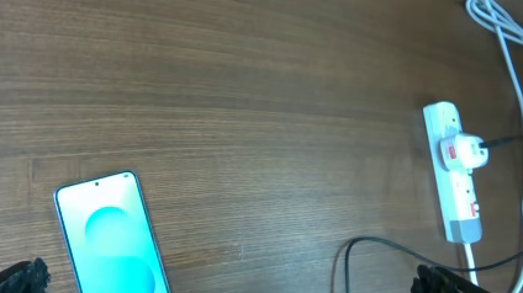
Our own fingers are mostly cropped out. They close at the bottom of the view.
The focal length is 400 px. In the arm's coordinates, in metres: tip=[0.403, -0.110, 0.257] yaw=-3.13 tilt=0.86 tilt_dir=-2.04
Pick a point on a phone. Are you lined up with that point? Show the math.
Phone: pixel (115, 268)
Going straight down, the gripper lands at: (77, 265)
Offset right in the image ~ 0.030 m
Offset up in the image ~ -0.002 m
Image right, in the arm's axes = (cos(yaw), sin(yaw)) = (cos(-3.13), sin(-3.13)) = (-1.000, -0.012)
Image up, in the arm's axes = (-sin(yaw), cos(yaw)) = (0.012, -1.000)
Move = offset right * image right + offset up * image up = 0.030 * (-1.000, -0.012) + (-0.002) * (0.012, -1.000) = (-0.030, 0.002) m
Goal = tip + move = (0.403, -0.110) + (-0.030, 0.002) = (0.373, -0.108) m
Distance to move = sqrt((-0.030)**2 + 0.002**2) = 0.030 m
Lined up (within 0.02 m)? 0.030 >= 0.02, so no
